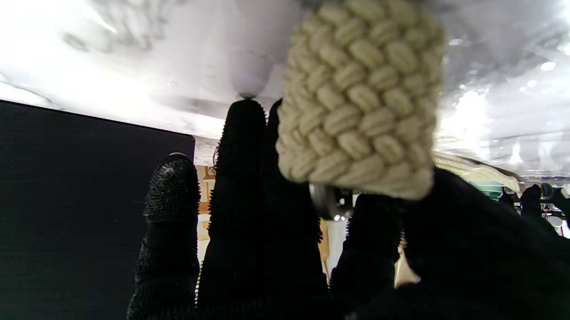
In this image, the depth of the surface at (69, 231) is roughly 13.2 cm.
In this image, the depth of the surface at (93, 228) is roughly 13.9 cm.
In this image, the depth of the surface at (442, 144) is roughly 16.5 cm.
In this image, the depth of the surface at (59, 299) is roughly 12.8 cm.
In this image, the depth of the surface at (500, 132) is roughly 13.0 cm.
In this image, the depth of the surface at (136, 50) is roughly 6.5 cm.
